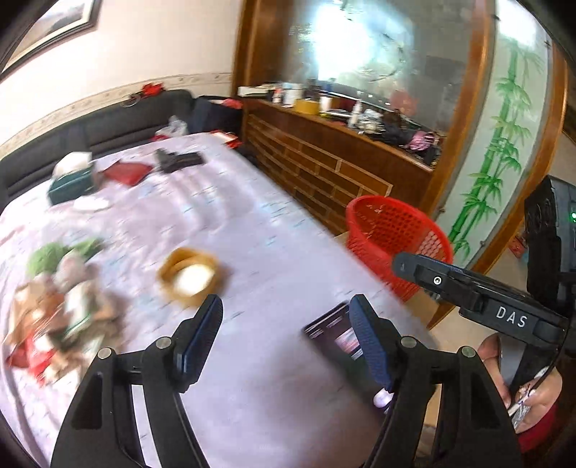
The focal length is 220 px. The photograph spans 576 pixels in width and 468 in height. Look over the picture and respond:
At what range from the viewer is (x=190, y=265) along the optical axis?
0.26 m

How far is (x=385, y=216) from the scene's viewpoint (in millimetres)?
430

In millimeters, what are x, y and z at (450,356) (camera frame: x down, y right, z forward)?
(43, 60, 56)

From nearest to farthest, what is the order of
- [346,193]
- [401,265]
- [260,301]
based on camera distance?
[401,265]
[260,301]
[346,193]

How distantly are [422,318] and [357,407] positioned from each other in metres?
0.34

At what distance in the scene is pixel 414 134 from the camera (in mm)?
538

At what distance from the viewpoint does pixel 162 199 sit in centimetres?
36.8

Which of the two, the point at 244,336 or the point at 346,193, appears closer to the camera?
the point at 244,336

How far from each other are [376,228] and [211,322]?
424 millimetres

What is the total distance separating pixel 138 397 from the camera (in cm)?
13.6

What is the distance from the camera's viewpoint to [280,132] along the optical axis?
0.91 m

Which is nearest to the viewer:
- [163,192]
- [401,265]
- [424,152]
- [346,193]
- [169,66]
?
[401,265]

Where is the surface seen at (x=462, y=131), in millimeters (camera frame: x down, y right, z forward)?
(-276, 449, 379)

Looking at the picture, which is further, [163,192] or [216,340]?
[163,192]

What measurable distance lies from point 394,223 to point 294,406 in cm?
39.8

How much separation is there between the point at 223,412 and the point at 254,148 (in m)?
1.26

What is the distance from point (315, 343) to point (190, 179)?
15.78 inches

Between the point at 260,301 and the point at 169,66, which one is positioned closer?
the point at 260,301

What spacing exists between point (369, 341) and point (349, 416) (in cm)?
15.2

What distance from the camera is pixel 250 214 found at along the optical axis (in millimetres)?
368

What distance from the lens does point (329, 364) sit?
0.651 ft

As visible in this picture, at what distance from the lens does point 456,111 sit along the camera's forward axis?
37.0 centimetres

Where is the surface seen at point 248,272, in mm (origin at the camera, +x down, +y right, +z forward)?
(42, -49, 278)
